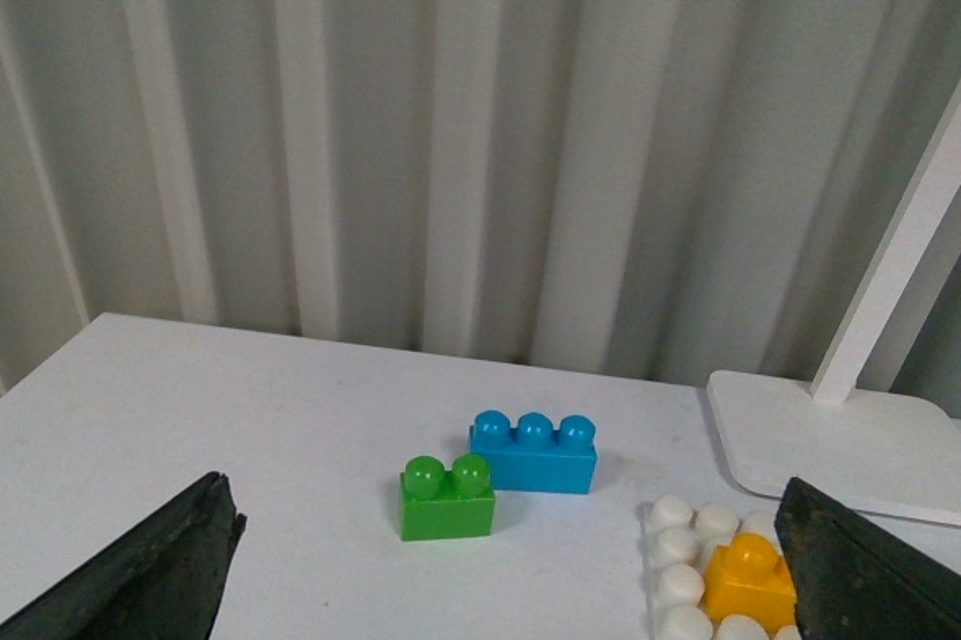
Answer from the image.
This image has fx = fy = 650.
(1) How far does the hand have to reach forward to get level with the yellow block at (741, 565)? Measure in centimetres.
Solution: 19.4 cm
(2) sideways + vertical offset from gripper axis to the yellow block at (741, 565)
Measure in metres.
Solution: right by 0.169 m, down by 0.220 m
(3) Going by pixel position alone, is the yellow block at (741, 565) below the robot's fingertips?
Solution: yes
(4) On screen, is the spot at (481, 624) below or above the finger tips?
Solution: below
